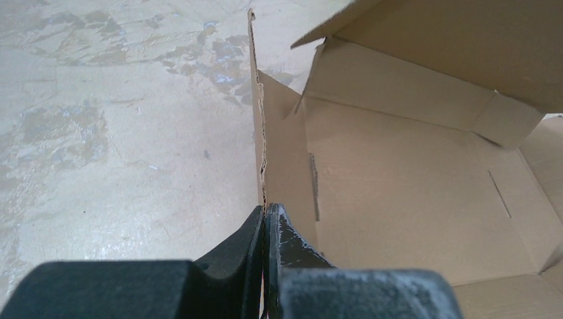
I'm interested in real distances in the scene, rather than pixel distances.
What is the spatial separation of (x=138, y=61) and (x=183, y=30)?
0.078 metres

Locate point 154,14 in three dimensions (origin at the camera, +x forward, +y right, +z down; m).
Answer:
(0.386, -0.180, -0.202)

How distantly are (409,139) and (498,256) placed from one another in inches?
6.01

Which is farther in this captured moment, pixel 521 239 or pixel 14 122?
pixel 521 239

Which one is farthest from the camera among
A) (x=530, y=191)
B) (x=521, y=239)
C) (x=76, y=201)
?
(x=530, y=191)

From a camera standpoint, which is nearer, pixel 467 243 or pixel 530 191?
pixel 467 243

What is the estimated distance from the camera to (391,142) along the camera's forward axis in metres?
0.313

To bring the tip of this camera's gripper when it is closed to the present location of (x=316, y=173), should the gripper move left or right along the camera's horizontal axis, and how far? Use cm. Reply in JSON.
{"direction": "right", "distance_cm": 3.7}

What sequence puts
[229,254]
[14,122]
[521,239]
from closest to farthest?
[229,254], [14,122], [521,239]

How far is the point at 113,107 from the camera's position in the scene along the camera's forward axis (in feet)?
1.013

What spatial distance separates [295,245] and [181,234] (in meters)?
0.195

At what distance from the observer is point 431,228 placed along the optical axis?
0.931ft

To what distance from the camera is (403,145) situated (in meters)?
0.317

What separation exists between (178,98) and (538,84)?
384 mm

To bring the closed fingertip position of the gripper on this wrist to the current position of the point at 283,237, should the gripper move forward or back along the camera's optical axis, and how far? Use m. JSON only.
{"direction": "back", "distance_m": 0.045}

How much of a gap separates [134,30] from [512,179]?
51.6 centimetres

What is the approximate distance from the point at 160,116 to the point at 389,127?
255mm

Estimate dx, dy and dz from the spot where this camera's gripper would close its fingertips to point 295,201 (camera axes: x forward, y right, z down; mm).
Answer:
(106, 17, 11)

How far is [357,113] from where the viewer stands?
1.026 ft

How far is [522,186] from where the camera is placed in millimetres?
352

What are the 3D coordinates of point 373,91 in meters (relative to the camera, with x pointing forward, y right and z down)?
(0.300, 0.092, -0.074)

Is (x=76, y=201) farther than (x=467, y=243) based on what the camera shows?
No

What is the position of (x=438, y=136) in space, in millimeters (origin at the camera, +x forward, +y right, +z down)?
(339, 182, -30)

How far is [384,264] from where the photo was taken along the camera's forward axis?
9.88 inches

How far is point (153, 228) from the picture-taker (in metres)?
0.258

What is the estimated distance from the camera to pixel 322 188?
0.878 feet

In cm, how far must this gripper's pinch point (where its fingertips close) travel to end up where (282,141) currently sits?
13.6
